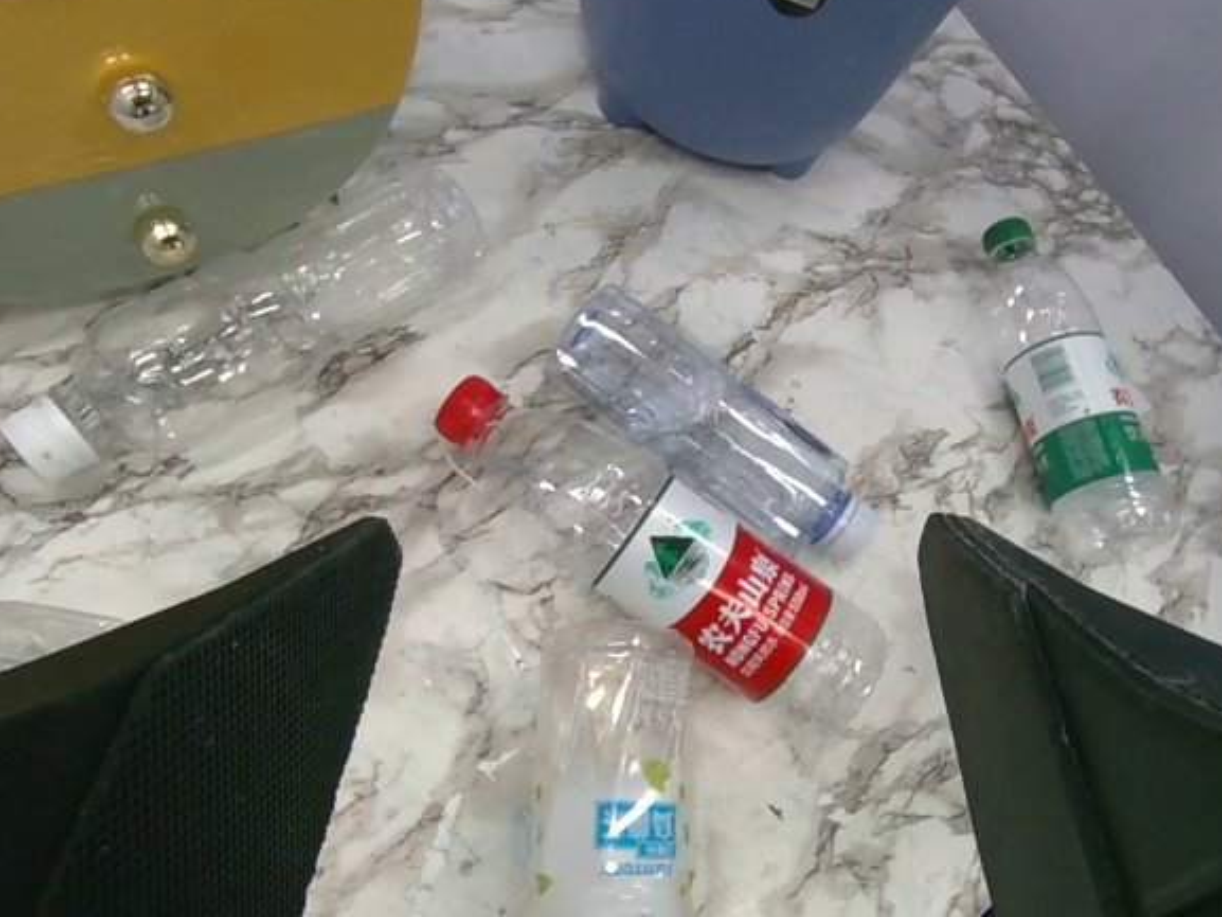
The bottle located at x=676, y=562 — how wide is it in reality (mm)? Roughly 58mm
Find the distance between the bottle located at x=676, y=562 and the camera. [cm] Roughly 39.0cm
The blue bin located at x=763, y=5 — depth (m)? Roughly 0.457m
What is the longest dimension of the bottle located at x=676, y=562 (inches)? Roughly 8.9in
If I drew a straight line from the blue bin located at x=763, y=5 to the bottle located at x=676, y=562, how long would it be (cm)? Roughly 27.9cm
